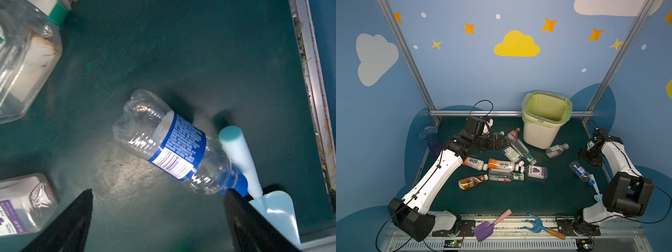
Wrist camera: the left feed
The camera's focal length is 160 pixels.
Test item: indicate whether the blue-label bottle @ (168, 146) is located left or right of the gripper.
right
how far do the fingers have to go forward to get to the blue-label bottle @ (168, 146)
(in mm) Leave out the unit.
51
